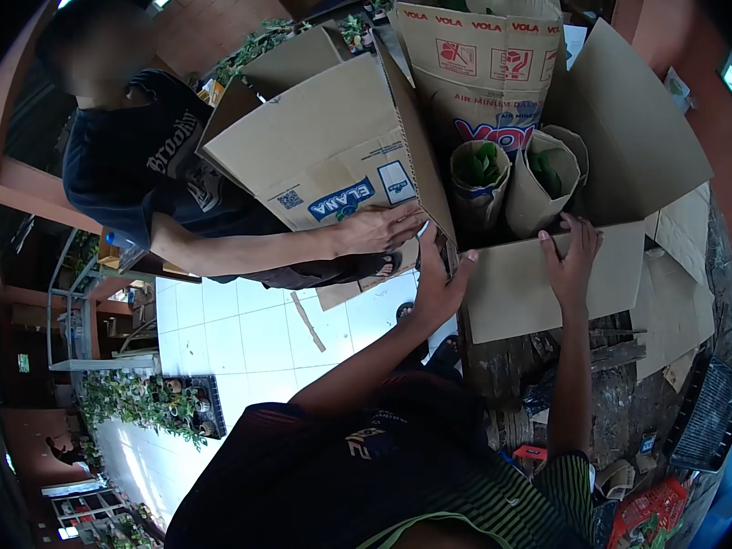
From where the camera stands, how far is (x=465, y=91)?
0.337m

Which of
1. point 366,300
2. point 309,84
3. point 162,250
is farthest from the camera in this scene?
point 366,300

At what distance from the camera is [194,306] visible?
76.10 inches

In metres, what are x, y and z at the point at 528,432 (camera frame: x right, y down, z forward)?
(0.412, 0.394, 0.538)

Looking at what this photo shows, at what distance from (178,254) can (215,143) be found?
18.6 cm

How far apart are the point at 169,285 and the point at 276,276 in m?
1.979

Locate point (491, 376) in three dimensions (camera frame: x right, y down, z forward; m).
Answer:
(0.303, 0.245, 0.596)

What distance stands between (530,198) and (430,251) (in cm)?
17.6

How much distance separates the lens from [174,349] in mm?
1933

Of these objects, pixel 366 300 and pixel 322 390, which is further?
pixel 366 300

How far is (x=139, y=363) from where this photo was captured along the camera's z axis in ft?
6.650

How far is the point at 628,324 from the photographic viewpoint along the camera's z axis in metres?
0.483

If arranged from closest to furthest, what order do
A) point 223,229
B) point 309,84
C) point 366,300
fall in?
point 309,84, point 223,229, point 366,300

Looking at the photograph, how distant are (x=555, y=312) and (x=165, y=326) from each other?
272.6cm

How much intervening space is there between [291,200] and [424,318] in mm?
260

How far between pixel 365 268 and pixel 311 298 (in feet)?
1.366

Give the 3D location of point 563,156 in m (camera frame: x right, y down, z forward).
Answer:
(0.293, -0.179, 0.316)

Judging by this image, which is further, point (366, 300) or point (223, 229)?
point (366, 300)

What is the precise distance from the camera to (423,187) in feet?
1.383

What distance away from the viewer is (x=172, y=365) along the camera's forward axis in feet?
6.381

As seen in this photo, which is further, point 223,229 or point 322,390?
point 223,229

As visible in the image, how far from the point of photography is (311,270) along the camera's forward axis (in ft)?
3.292

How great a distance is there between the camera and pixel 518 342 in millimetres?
587
